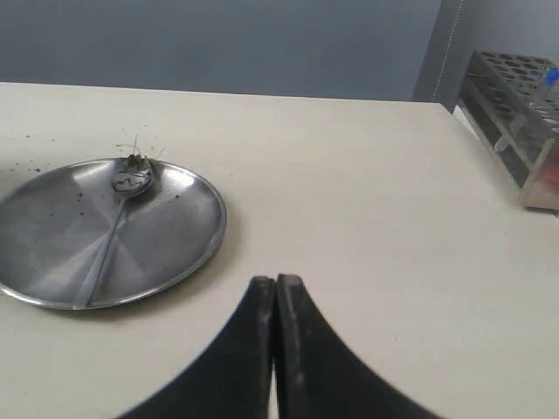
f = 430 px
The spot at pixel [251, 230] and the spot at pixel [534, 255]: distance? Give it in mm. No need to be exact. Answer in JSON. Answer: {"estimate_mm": 276}
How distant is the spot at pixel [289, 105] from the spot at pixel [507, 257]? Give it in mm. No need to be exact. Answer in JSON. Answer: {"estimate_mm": 372}
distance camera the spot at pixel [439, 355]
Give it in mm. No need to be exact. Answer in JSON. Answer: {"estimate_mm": 320}
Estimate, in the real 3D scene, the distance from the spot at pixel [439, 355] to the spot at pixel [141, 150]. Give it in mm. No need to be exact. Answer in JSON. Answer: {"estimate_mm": 380}
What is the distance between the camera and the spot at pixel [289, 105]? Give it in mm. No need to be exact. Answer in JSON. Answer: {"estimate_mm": 659}
